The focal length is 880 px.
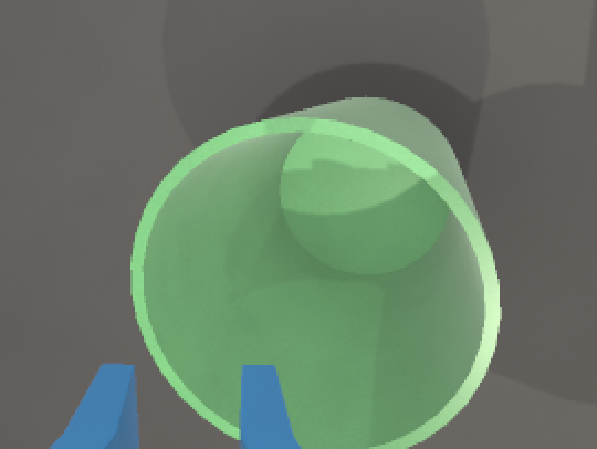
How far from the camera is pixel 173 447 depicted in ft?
1.04

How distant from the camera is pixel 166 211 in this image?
0.646ft

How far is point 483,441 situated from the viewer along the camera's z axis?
0.945ft

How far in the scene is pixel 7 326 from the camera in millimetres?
316

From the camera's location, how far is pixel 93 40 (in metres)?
0.27

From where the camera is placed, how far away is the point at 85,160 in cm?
28.7

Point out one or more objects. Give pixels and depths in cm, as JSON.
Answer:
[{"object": "cup", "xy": [321, 277], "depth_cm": 26.9}]

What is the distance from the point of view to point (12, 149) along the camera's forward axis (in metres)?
0.29
